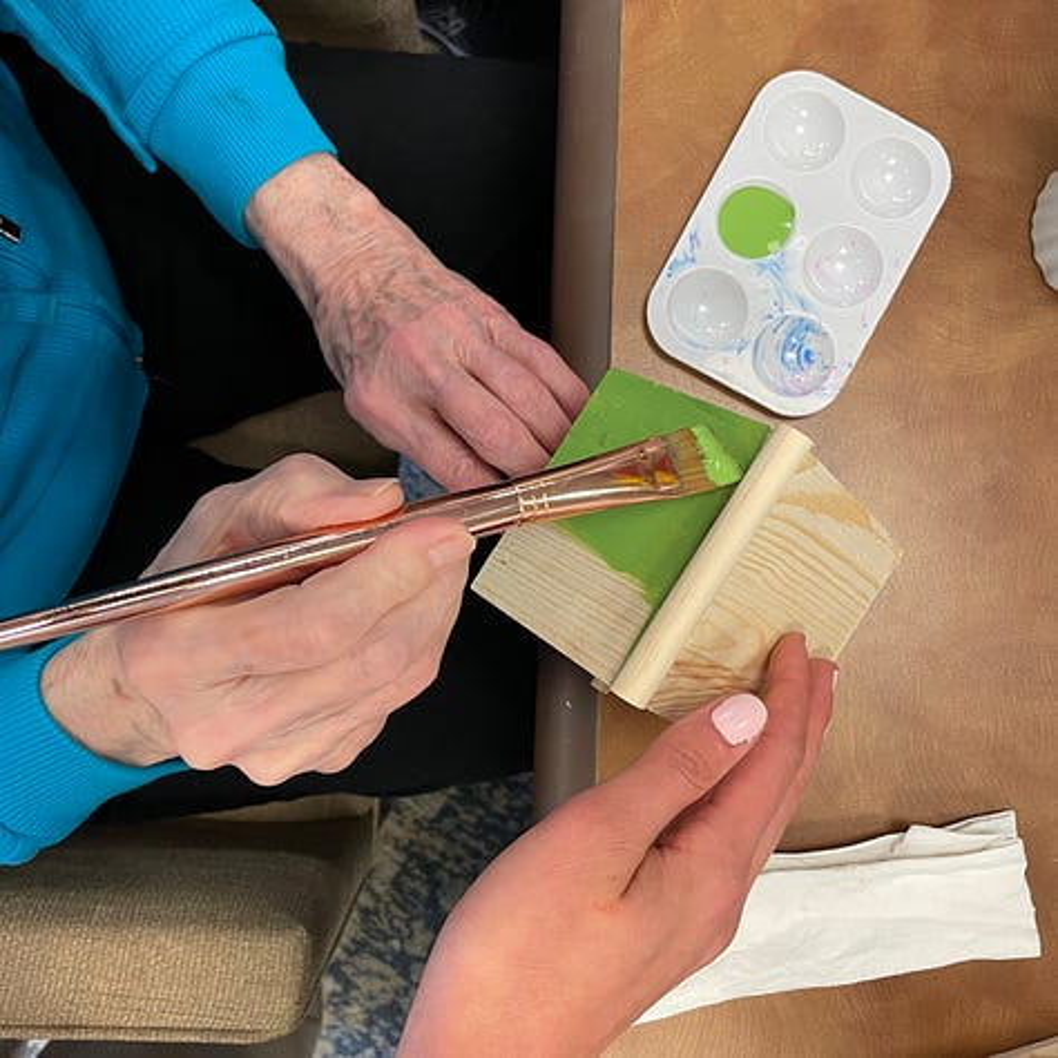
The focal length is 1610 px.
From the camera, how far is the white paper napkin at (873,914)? about 65.5 centimetres
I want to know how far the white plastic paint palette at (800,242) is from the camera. about 67.8 centimetres
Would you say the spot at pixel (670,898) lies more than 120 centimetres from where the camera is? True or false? false
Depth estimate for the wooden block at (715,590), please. about 61.3 centimetres
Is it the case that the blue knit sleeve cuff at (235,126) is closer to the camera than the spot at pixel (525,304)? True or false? true
